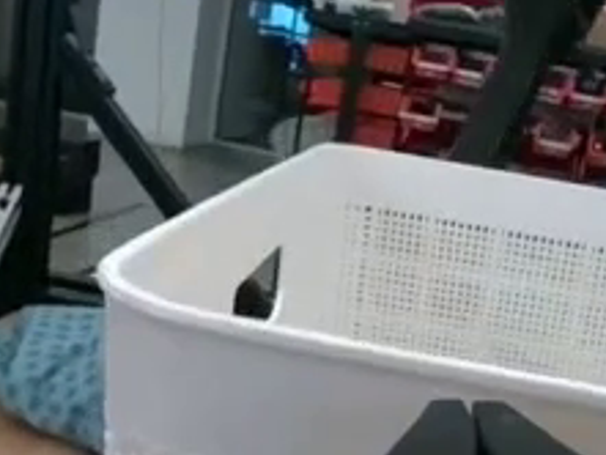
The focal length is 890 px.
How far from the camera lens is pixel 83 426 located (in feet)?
1.734

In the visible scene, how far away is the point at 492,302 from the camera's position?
0.398 m

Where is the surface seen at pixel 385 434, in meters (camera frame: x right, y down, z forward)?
(0.011, 0.028, 0.120)

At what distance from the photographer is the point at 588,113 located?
218.1 cm

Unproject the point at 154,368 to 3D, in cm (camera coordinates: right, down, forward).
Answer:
(-2.1, 2.0, 12.9)

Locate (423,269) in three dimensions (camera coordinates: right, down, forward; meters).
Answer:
(0.056, 0.020, 0.401)

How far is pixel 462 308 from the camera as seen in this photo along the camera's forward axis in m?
0.400

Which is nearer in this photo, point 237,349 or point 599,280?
point 237,349

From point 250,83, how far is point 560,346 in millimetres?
4643

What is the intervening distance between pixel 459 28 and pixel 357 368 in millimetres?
2273

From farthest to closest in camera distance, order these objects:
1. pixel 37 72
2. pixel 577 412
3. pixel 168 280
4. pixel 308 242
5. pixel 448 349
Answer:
pixel 37 72 > pixel 448 349 > pixel 308 242 > pixel 168 280 > pixel 577 412

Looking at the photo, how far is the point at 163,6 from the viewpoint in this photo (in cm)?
491.0

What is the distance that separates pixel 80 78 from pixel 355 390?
66.2cm

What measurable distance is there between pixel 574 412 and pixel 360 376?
0.029 m

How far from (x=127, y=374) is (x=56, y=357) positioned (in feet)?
1.514

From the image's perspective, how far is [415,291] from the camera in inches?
15.84

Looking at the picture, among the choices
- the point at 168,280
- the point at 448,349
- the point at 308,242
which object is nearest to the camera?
the point at 168,280

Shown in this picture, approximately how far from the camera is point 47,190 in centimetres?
77.5

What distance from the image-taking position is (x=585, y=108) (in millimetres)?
2182

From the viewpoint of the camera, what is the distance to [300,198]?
32.1 centimetres

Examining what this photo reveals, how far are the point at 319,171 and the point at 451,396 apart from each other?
247 mm

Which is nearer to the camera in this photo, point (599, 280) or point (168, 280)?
point (168, 280)
